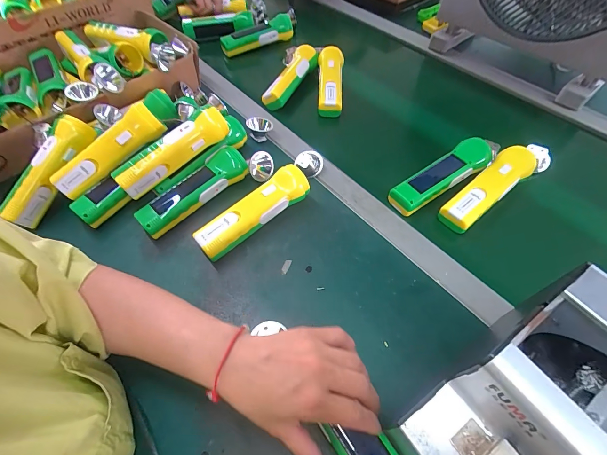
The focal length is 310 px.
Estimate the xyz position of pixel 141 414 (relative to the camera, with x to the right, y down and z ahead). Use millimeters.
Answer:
(-158, 183, 306)

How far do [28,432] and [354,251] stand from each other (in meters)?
0.33

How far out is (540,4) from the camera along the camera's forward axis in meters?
0.56

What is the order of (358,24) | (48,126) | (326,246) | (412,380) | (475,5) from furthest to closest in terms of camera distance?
(358,24) > (475,5) > (48,126) > (326,246) > (412,380)

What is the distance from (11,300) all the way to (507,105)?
0.77m

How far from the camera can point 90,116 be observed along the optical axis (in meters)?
0.49

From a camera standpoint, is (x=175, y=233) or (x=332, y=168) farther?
(x=332, y=168)

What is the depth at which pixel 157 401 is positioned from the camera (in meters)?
0.31

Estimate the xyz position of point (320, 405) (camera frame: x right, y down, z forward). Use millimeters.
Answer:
(12, 127, 222)

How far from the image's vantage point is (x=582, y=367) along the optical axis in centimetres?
24.2

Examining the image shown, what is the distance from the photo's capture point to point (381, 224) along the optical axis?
1.410 feet

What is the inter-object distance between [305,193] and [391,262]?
0.15 metres

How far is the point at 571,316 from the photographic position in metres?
0.23

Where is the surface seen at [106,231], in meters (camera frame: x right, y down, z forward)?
(-0.275, 0.005, 0.435)

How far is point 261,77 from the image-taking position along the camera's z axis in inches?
29.98

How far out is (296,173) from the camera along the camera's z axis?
426 mm

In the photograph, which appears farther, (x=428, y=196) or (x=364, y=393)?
(x=428, y=196)

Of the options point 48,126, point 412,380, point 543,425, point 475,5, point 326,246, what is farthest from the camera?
point 475,5

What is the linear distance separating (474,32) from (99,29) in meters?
0.78

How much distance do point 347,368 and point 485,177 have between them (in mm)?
337

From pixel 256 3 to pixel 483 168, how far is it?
2.335 ft

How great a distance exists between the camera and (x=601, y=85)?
1.849 feet

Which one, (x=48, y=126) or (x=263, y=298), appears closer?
(x=263, y=298)
